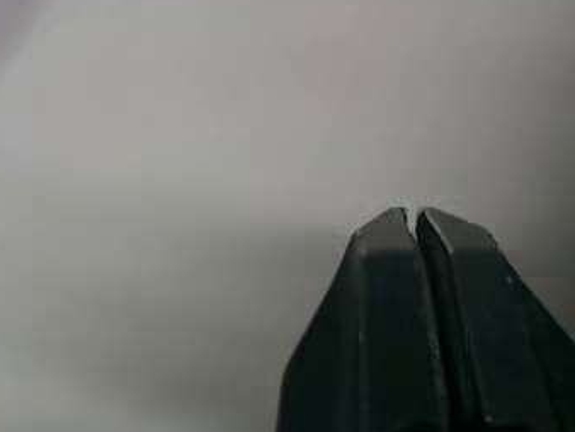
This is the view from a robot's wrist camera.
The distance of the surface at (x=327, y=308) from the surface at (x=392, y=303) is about 0.008 metres.
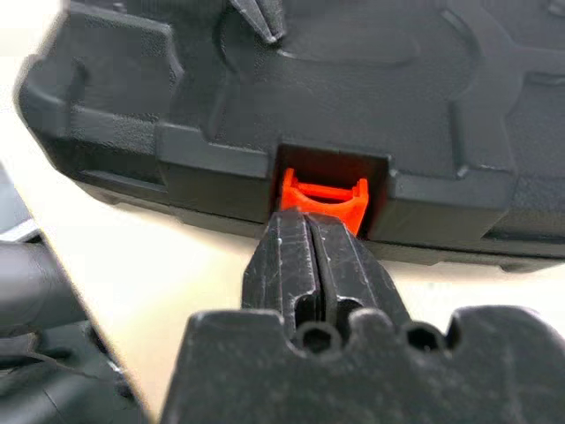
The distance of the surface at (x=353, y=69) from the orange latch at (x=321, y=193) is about 0.055 metres.
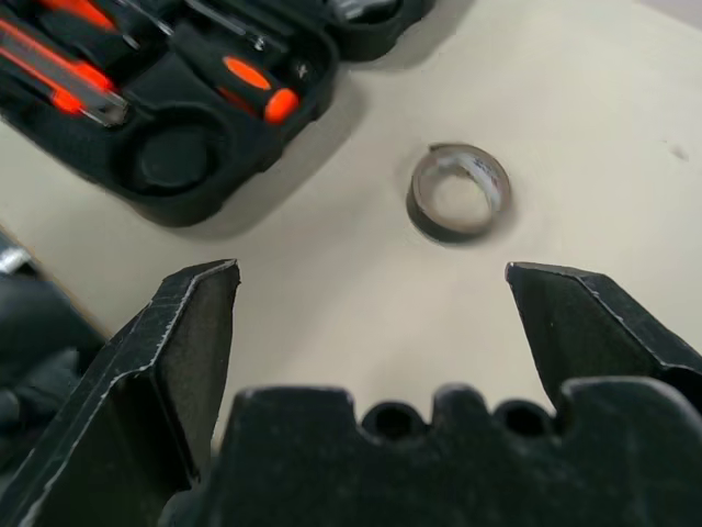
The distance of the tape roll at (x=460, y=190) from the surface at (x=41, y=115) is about 0.218 metres.
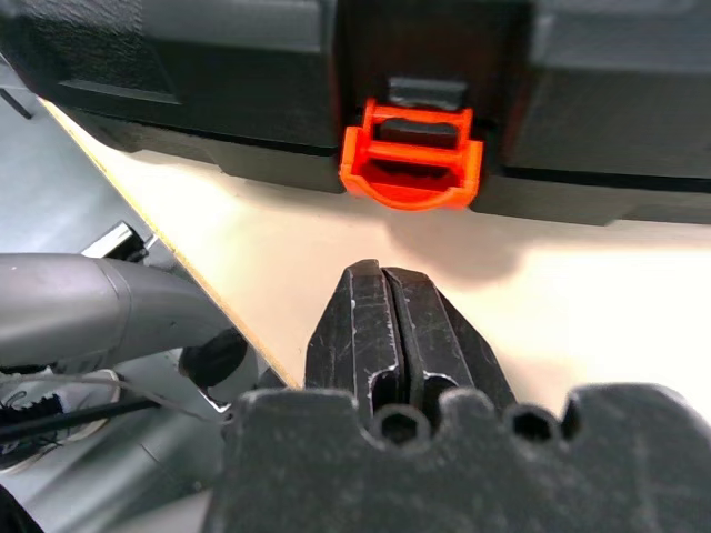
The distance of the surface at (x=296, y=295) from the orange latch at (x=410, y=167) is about 0.053 metres.
